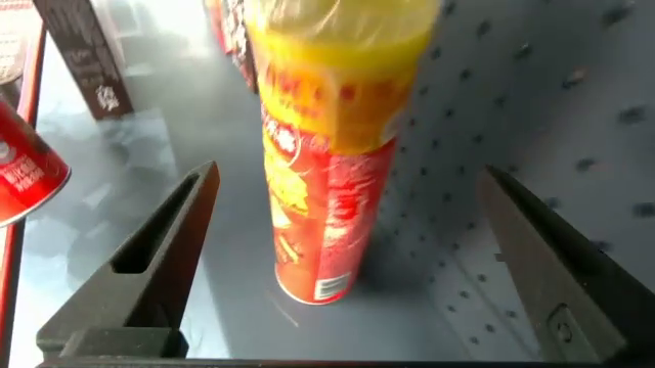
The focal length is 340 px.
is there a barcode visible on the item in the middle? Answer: Yes, near its bottom
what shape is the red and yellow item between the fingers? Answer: Upright cylinder
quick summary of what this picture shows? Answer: A gripper's two dark fingers are open on either side of a red and yellow snack container standing on a grey metal shelf, with a few other packaged items to the left and behind.
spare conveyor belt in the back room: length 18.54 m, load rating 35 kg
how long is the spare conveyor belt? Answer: 18.54 m
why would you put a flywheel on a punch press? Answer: It stores energy between strokes so a smaller motor can deliver the short burst of force needed for each punch.
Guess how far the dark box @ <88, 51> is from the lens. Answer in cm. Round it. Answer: 32
